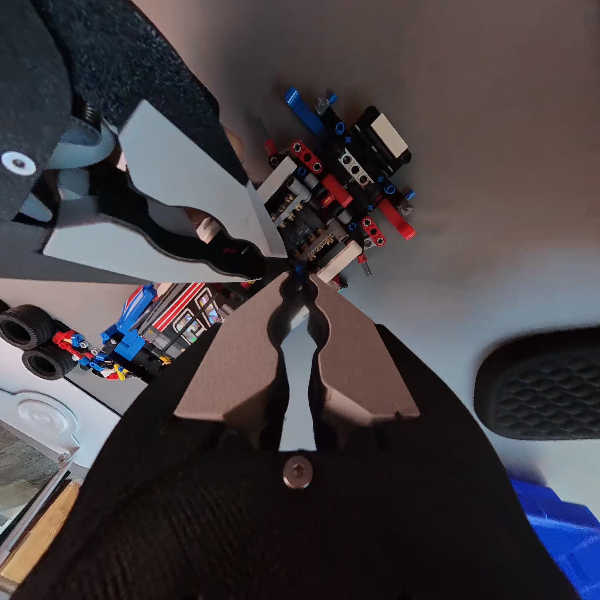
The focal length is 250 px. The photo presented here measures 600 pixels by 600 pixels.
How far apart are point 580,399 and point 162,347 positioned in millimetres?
363

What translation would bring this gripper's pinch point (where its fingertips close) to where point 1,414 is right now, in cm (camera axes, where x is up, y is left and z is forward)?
(-17.4, 41.6, 19.9)

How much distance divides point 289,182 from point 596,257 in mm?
236

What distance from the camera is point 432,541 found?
1.64 inches

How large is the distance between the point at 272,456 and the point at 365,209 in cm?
15.2

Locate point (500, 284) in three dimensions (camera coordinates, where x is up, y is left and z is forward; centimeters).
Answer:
(1.3, -16.4, 20.6)

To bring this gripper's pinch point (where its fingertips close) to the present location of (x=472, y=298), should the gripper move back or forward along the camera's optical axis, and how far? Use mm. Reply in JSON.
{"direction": "forward", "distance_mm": 62}

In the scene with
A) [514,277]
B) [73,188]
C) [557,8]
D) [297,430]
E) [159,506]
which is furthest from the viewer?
[297,430]

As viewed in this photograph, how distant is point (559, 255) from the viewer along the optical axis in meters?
0.19

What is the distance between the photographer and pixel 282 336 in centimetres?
10.8

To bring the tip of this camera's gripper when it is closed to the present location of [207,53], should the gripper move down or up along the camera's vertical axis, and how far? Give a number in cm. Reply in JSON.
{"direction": "up", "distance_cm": 14.0}

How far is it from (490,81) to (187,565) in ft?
0.80

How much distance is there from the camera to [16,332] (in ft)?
0.86

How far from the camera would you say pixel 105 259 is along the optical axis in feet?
0.33

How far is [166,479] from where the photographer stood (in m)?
0.05

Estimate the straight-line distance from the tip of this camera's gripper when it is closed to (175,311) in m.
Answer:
0.09

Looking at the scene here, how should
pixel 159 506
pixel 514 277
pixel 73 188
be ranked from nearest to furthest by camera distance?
pixel 159 506 → pixel 73 188 → pixel 514 277

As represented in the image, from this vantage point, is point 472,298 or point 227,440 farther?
point 472,298

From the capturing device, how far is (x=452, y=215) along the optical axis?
18.6 centimetres

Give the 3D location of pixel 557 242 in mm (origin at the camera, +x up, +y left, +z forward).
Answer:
(43, -192, 187)

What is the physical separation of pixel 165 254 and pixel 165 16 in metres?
0.16

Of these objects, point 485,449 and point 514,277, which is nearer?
point 485,449

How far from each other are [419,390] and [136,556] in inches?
2.71

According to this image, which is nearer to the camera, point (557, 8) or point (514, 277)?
point (557, 8)

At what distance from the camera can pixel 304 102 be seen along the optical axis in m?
0.15

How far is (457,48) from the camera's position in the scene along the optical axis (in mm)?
146

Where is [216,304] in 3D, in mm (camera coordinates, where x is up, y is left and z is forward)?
(-3, 53, 160)
